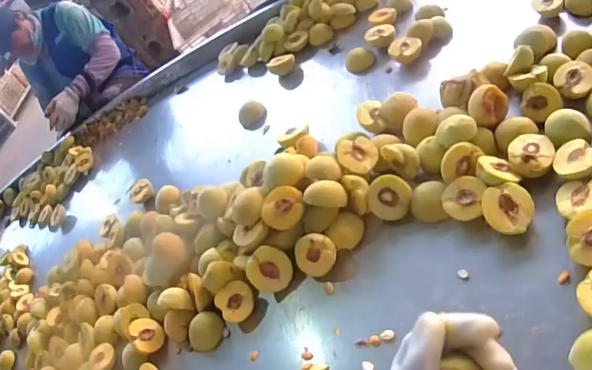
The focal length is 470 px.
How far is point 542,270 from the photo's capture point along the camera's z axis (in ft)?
1.552

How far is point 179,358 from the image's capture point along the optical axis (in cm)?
68.1

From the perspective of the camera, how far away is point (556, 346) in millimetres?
409

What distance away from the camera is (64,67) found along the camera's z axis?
146.5cm

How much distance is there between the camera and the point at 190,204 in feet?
2.591

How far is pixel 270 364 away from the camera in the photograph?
59.0 cm

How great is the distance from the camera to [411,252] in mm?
578
